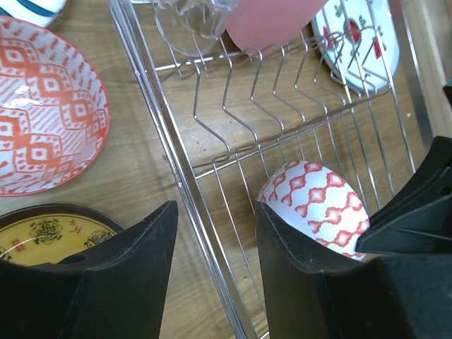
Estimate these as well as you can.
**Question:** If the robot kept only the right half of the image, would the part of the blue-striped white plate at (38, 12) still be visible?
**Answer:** No.

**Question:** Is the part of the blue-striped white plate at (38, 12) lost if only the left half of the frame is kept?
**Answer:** No.

